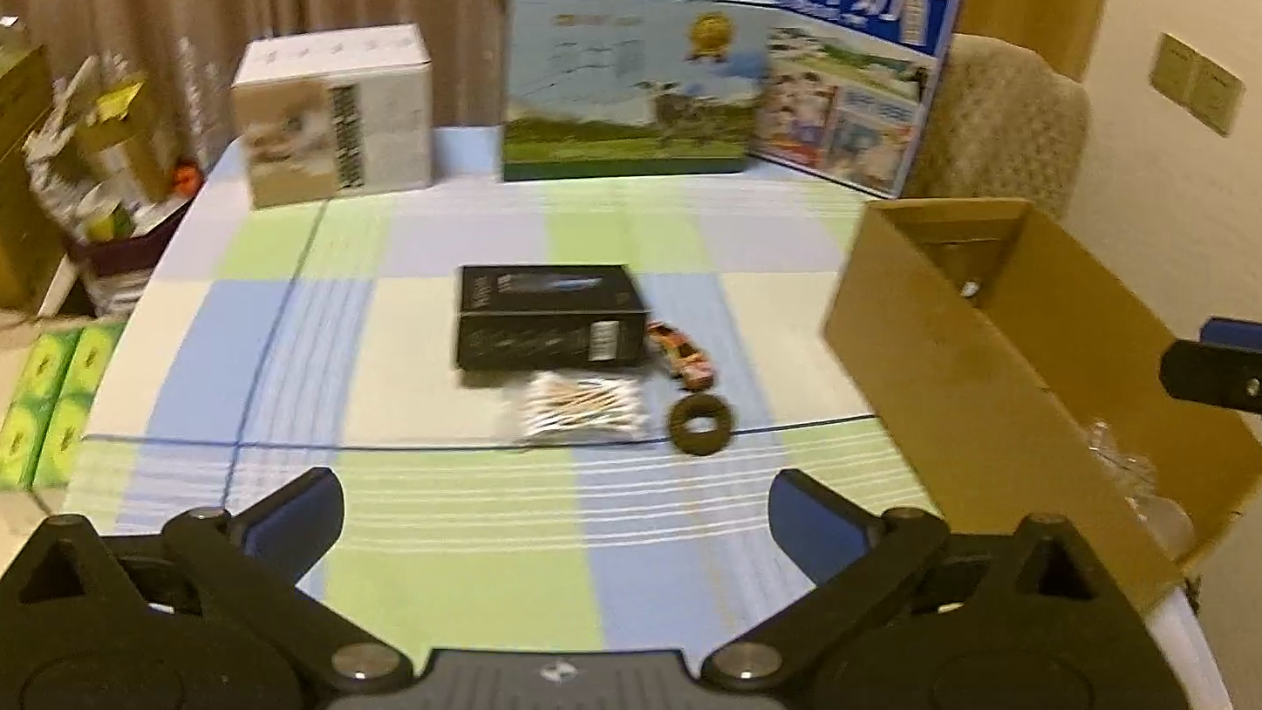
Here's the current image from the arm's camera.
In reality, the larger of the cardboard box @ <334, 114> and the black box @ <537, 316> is the cardboard box.
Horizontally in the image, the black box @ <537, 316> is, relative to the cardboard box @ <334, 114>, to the right.
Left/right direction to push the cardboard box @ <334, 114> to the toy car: right.
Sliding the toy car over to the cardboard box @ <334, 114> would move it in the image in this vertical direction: up.
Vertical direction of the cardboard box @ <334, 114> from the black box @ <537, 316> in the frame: up
